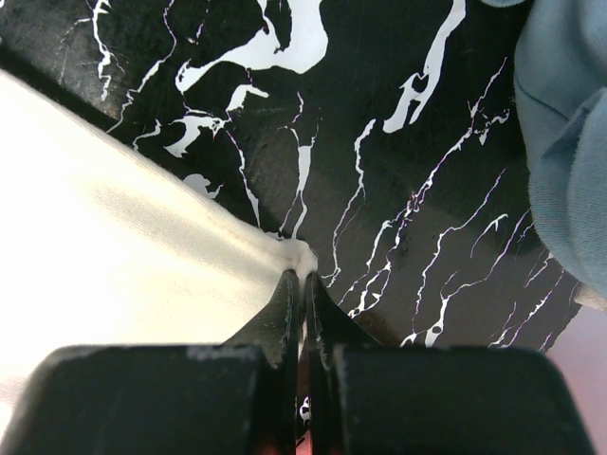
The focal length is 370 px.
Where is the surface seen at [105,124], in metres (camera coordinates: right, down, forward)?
(-0.058, -0.031, 0.106)

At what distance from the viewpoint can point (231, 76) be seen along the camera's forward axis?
11.3cm

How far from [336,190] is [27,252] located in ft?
0.343

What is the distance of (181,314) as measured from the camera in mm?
143

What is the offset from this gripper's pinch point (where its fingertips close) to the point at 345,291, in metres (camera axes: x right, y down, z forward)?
(0.019, 0.007, 0.017)

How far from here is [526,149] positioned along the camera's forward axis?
0.533 ft

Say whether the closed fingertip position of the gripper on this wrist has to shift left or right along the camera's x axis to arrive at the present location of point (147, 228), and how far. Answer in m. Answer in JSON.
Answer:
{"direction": "left", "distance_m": 0.051}

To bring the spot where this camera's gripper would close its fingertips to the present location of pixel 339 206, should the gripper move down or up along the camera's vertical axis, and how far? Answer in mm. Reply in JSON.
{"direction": "up", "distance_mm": 29}

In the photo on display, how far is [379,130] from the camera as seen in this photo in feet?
0.454

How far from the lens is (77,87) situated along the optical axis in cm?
10.0

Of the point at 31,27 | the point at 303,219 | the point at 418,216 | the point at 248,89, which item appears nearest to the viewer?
the point at 31,27

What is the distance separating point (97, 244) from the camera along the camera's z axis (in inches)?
4.68

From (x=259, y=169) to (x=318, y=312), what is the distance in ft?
0.183

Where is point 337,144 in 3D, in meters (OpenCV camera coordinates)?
(0.011, -0.032, 0.135)

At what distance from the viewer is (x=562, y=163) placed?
0.349 feet

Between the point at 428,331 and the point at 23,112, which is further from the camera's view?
the point at 428,331

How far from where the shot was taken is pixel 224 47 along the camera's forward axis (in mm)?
109

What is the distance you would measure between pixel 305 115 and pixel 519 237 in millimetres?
138

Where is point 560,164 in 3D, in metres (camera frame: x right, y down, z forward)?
(0.074, -0.020, 0.107)

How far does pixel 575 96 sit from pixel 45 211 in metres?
0.176

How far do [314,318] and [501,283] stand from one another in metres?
0.155

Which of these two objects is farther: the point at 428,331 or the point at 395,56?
the point at 428,331

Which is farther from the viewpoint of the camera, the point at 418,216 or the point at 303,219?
the point at 418,216

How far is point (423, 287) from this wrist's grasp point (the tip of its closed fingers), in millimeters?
69

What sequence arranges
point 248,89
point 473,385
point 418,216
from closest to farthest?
1. point 473,385
2. point 248,89
3. point 418,216

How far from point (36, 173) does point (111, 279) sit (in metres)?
0.041

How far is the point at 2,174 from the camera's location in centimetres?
10.1
